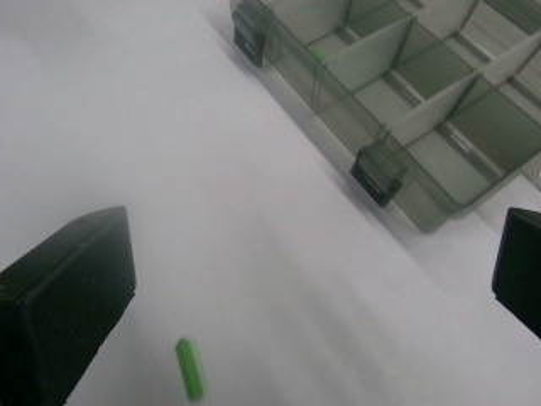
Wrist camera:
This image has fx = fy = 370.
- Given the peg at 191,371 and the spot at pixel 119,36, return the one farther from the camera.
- The spot at pixel 119,36
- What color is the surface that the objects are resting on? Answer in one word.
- White
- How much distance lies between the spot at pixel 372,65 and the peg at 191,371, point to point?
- 18.8 centimeters
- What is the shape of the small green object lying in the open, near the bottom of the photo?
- A thin, straight stick
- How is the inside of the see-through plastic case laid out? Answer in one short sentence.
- It is split into a grid of compartments by thin dividers.
